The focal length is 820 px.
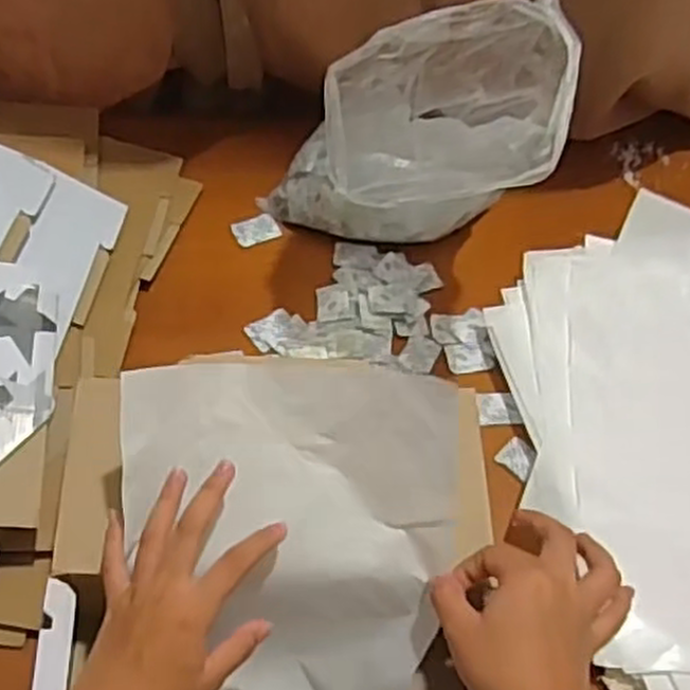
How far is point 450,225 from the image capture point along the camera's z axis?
0.789 m

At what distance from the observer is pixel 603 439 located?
2.234ft

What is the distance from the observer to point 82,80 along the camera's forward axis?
2.647ft

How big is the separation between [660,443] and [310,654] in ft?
1.089

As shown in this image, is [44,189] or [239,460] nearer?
[239,460]

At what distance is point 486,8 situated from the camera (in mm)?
577

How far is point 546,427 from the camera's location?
26.52 inches

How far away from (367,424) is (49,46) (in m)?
0.514

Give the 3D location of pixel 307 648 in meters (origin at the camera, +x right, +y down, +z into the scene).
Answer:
(-0.026, 0.209, 0.545)

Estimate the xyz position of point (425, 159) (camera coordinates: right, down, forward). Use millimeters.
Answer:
(57, -137, 661)

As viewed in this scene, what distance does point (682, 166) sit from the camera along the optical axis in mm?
898

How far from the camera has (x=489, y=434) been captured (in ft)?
2.269

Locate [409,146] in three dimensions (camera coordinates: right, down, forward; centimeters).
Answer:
(4.5, -15.0, 67.4)

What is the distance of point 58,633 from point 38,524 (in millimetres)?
116

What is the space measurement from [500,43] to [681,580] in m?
0.396

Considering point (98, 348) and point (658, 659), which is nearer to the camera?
point (658, 659)

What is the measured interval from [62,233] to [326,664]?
1.359 feet

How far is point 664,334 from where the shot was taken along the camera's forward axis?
2.439 feet

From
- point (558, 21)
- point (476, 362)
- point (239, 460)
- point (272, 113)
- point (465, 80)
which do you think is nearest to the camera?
point (239, 460)

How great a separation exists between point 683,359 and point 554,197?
19.6 centimetres

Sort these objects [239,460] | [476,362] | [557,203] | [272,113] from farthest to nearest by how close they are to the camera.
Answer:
[272,113]
[557,203]
[476,362]
[239,460]

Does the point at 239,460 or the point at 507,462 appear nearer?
the point at 239,460

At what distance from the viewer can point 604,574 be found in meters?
0.474
